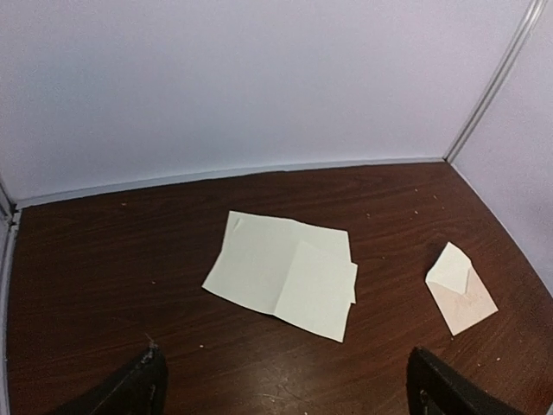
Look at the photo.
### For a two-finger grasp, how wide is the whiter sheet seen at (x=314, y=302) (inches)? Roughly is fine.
It measures about 4 in.

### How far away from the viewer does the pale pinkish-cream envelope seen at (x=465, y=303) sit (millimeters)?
Depth: 460 mm.

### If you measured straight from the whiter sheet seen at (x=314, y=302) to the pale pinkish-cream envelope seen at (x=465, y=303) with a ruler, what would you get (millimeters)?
~306 mm

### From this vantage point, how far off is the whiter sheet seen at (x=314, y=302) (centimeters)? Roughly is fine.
Roughly 40 cm.

